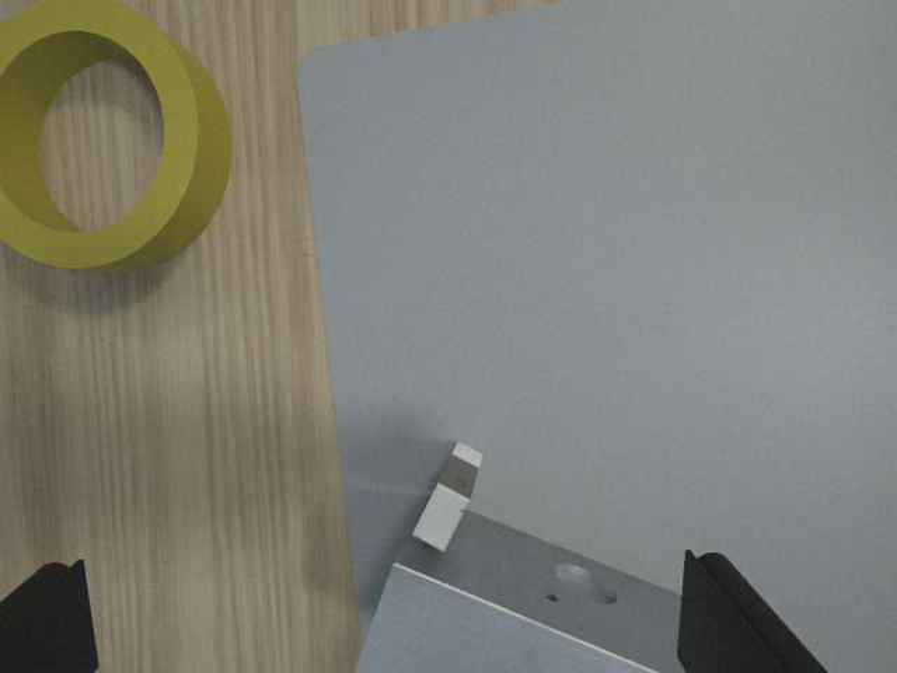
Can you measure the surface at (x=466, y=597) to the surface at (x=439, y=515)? roughly 2.4 cm
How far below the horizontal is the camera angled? roughly 82°
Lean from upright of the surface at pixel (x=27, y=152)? roughly 0°
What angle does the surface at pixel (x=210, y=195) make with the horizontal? roughly 90°
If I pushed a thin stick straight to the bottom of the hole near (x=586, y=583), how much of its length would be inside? roughly 0.3 cm
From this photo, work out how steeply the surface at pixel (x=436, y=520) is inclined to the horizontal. roughly 0°
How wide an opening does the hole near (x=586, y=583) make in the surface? roughly 2.2 cm
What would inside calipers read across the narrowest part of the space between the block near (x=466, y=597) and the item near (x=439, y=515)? roughly 0.5 cm
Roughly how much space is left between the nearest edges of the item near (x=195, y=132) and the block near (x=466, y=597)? roughly 14.4 cm
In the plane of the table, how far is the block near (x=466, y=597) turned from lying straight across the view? roughly 19°
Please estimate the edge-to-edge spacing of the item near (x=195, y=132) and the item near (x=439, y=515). roughly 13.7 cm
